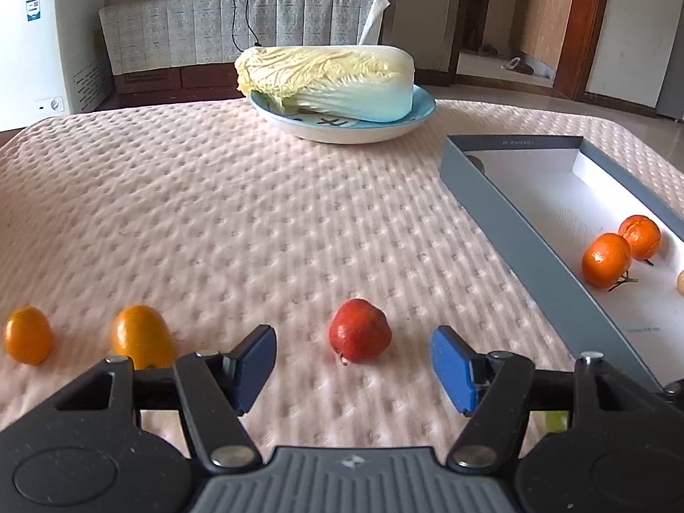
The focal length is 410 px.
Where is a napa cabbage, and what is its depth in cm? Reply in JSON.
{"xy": [329, 81], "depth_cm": 39.8}
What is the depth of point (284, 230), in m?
0.29
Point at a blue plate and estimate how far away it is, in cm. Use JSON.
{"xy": [422, 114], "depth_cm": 42.6}
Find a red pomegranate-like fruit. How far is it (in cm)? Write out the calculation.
Pixel: (360, 331)
Endpoints: (336, 311), (380, 355)
Span in pixels = √((380 − 336)² + (355 − 311)²) = 62 px
Physical span ≈ 3.1 cm
Depth = focal length × physical span ÷ span in pixels = 410 × 3.1 ÷ 62 = 20.5 cm
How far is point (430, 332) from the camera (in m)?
0.23
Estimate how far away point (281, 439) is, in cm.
17.0
